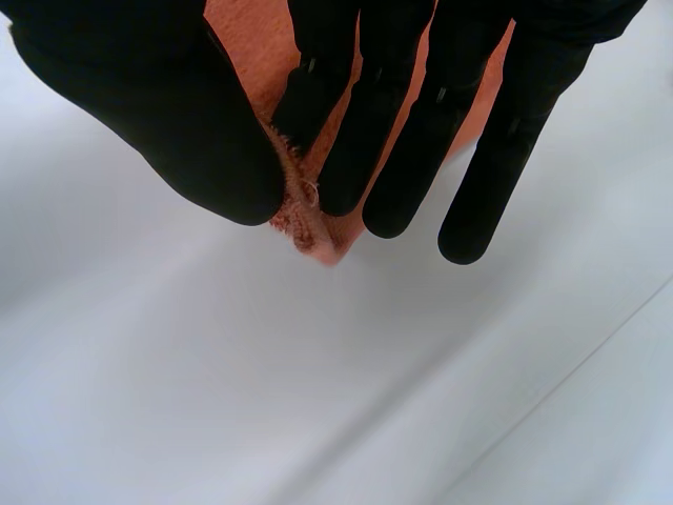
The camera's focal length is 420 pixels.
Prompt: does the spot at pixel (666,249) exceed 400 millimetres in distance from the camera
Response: nope

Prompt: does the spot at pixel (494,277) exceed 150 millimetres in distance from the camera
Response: yep

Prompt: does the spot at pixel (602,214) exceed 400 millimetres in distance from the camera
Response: nope

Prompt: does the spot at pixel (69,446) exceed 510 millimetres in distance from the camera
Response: nope

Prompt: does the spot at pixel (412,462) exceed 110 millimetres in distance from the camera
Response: yep

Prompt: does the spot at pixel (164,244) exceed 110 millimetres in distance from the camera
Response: yep

